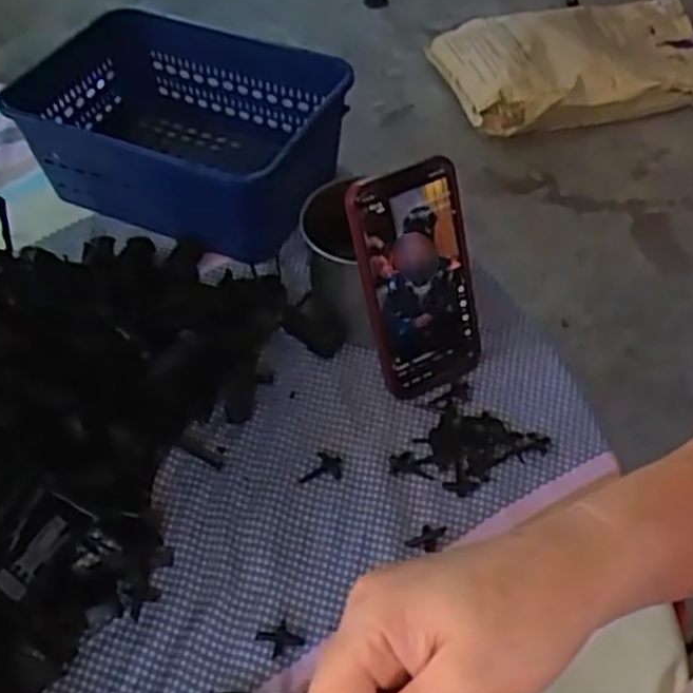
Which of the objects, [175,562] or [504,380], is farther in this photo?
[504,380]

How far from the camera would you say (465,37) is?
7.465ft

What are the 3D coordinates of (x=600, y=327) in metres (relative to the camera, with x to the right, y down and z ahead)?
(0.505, -0.038, 1.621)

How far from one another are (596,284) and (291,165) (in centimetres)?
128.6

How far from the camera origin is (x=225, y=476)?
21.76 inches

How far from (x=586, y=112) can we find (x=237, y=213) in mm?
1641

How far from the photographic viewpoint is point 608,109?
6.857 feet

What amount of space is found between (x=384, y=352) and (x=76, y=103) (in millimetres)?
402

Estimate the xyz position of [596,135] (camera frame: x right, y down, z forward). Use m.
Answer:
(0.642, -0.542, 2.102)

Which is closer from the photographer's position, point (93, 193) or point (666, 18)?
point (93, 193)

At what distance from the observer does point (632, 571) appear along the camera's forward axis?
10.42 inches

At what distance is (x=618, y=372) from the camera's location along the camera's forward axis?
5.229 ft

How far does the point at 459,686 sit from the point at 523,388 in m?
0.375

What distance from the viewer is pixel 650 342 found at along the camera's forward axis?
1.617 m

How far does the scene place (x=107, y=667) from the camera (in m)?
0.474

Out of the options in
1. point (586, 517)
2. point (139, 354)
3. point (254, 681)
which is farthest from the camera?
point (139, 354)

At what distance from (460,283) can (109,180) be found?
30.9cm

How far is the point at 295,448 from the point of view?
0.563 m

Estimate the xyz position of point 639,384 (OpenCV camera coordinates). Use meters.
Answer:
(0.578, 0.075, 1.604)

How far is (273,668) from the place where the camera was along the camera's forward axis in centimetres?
46.9

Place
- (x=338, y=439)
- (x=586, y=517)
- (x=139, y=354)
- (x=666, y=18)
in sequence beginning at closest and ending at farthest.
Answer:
(x=586, y=517) → (x=139, y=354) → (x=338, y=439) → (x=666, y=18)

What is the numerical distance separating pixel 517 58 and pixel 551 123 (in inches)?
9.26

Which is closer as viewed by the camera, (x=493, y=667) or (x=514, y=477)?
(x=493, y=667)
